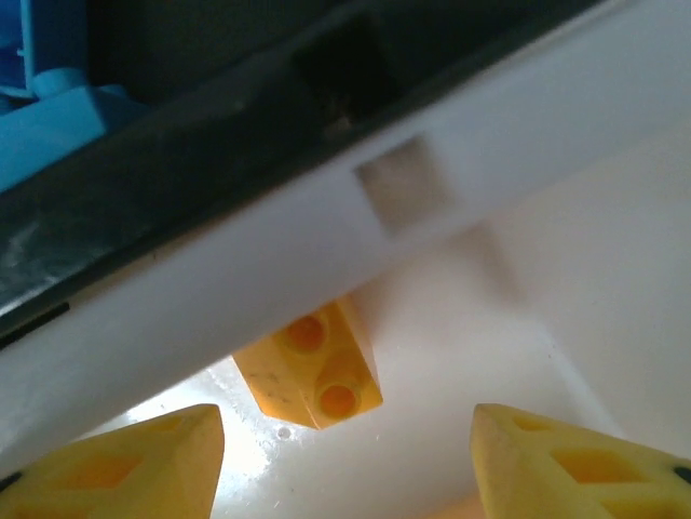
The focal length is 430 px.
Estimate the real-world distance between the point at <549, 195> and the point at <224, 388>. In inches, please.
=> 4.1
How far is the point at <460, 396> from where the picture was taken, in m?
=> 0.125
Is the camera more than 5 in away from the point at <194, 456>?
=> no
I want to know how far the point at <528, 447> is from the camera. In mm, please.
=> 70
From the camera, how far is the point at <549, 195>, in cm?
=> 11.2
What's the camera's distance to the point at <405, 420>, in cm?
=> 12.6
